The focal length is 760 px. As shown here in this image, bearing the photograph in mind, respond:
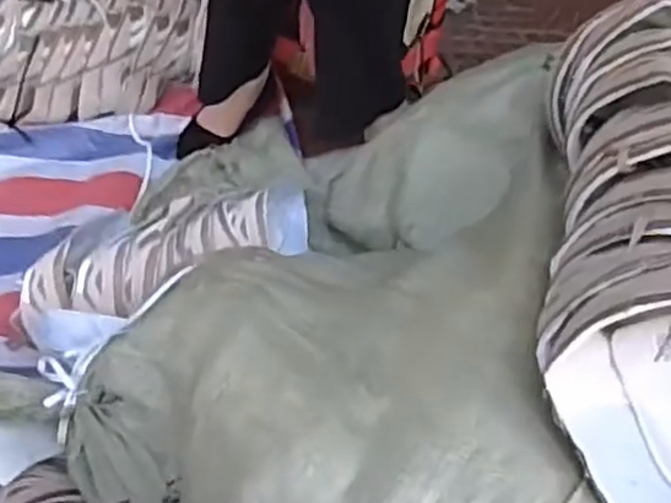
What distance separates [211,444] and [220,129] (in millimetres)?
726

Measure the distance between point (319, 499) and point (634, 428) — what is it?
0.256 metres

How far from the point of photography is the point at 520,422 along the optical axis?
2.070ft

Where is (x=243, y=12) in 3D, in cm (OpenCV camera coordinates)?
(-13.6, -33.8, 107.4)

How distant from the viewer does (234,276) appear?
0.741m

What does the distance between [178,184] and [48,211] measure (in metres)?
0.212

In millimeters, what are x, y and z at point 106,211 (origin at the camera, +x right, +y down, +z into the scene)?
(-334, -57, 1059)

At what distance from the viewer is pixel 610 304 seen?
0.582 m

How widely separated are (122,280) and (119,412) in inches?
8.95

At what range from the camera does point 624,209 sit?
64.0cm

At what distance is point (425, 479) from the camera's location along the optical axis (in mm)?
602

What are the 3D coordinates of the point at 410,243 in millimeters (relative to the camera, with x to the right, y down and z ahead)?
(97, -10, 1084)

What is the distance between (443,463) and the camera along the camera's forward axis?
611 mm

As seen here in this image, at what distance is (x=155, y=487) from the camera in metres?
0.667

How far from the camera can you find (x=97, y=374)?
0.725 meters

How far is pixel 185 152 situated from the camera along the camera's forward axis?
1245mm
